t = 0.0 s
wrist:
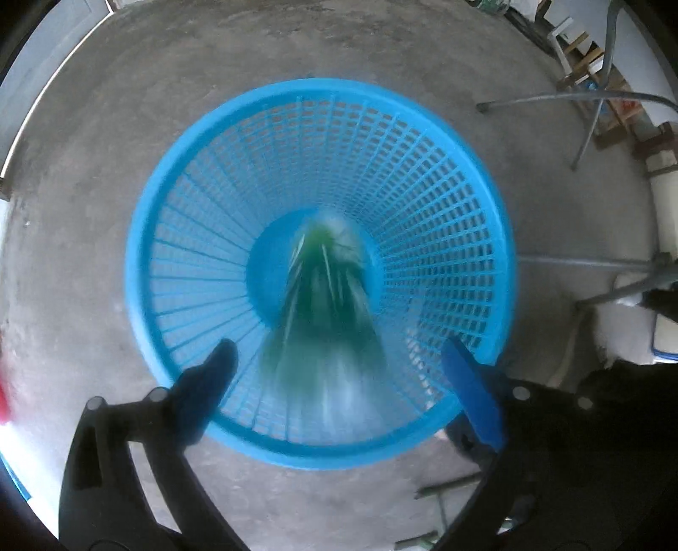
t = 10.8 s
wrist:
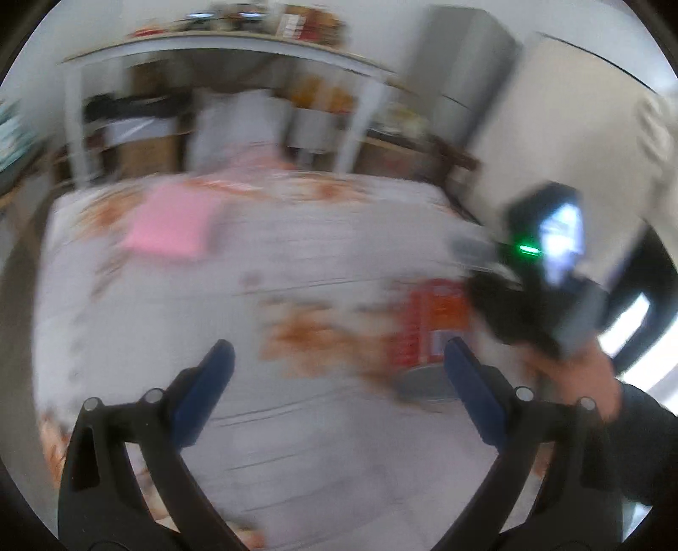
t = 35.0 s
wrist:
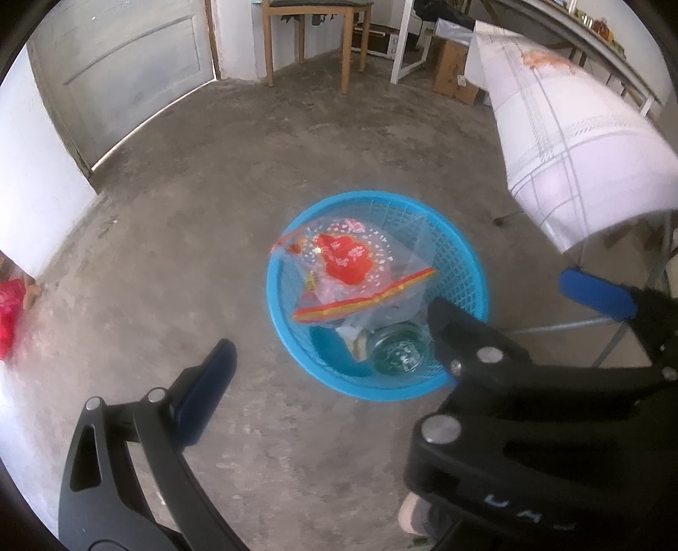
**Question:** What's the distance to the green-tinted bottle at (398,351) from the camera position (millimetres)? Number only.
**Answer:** 271

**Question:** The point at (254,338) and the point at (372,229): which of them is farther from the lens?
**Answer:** point at (254,338)

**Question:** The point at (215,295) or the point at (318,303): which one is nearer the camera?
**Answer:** point at (318,303)

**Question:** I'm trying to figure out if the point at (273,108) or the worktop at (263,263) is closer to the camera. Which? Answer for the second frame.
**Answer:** worktop at (263,263)

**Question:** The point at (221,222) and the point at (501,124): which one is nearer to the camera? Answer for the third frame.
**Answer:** point at (501,124)

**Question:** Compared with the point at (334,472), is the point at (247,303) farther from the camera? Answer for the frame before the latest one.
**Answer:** Yep.

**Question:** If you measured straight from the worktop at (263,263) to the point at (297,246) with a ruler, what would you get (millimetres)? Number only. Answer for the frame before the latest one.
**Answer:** 47

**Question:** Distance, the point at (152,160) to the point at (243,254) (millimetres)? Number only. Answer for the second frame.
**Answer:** 978

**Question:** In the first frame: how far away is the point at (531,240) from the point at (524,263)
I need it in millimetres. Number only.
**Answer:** 54

